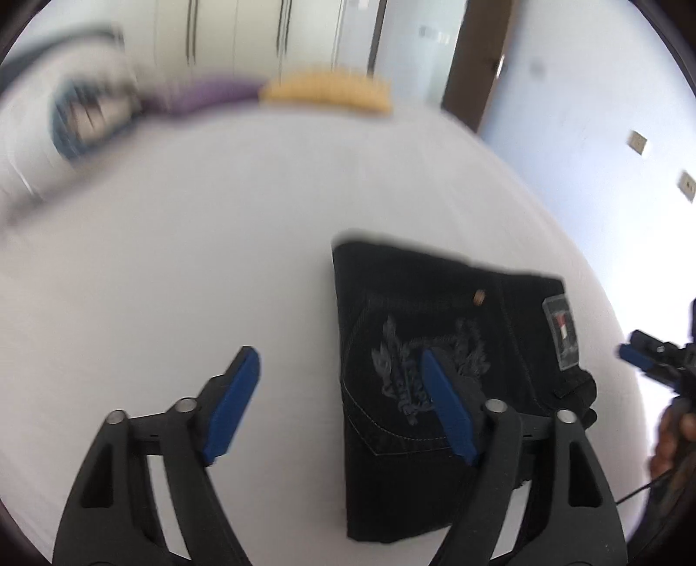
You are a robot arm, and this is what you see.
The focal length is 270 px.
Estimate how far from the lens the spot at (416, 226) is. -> 31.9 centimetres.
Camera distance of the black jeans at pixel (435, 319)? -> 21.7 centimetres.
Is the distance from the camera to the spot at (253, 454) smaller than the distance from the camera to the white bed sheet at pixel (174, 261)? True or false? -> True.
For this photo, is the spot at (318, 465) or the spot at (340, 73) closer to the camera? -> The spot at (318, 465).
